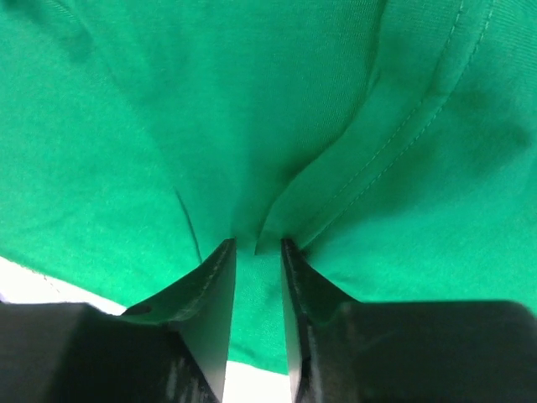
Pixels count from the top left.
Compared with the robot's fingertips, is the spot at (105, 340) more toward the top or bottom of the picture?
bottom
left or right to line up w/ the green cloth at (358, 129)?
right
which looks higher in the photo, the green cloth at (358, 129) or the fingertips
the green cloth at (358, 129)
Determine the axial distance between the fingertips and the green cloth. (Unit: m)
approximately 0.013 m
